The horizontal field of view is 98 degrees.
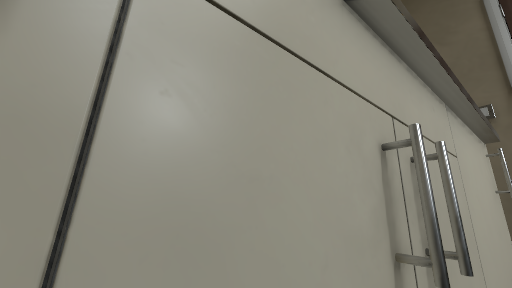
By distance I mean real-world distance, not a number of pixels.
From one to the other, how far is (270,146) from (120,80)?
4.02 inches

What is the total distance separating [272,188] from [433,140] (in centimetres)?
43.5

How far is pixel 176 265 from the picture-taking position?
0.111m

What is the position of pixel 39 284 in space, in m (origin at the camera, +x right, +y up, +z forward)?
(-0.080, -0.052, 0.083)

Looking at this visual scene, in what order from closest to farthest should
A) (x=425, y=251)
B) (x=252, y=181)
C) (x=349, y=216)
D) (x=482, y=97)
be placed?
(x=252, y=181) < (x=349, y=216) < (x=425, y=251) < (x=482, y=97)

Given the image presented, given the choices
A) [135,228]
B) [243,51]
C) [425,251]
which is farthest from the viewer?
[425,251]

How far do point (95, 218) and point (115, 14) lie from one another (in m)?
0.104

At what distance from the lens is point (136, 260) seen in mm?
102

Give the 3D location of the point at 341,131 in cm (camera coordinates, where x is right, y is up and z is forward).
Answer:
(8.9, 1.3, 23.4)

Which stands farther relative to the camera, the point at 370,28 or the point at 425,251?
the point at 370,28

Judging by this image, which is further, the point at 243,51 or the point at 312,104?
the point at 312,104

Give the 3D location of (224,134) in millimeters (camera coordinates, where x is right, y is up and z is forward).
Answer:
(-20, 6, 145)

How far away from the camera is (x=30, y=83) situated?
0.092 metres

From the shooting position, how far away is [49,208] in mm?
88

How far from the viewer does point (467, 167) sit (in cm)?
57.4

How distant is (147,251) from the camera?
0.345 ft

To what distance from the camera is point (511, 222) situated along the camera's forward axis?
1.121 m

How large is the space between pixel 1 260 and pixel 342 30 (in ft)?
1.127

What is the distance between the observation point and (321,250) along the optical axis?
178 mm

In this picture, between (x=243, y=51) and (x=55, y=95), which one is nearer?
(x=55, y=95)

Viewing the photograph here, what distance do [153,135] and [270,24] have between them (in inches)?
5.74

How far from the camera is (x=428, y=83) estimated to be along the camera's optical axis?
49.6 centimetres

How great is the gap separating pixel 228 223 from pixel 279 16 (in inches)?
7.36
